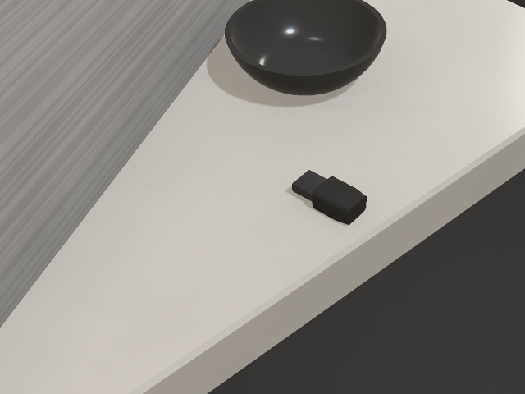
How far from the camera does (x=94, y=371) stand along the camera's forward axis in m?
0.295

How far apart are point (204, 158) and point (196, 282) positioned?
0.076 metres

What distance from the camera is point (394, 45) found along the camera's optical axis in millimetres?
442

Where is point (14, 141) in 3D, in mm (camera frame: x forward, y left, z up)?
(293, 89, 20)

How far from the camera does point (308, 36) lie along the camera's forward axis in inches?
17.30

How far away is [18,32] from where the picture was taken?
28.1 cm

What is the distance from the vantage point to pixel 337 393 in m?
1.273

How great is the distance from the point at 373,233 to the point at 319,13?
15.0 centimetres

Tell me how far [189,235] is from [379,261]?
0.275ft

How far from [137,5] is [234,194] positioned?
3.63 inches

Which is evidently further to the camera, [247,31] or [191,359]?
[247,31]

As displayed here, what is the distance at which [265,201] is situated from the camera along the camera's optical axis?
356 millimetres

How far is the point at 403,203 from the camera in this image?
352 millimetres

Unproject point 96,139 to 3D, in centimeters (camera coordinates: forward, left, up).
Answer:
(34.8, 7.1, 2.5)

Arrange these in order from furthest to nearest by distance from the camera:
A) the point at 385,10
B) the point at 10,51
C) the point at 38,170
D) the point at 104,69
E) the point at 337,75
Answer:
the point at 385,10 > the point at 337,75 > the point at 104,69 > the point at 38,170 > the point at 10,51

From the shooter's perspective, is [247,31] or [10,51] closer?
[10,51]

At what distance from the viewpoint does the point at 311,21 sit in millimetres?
439
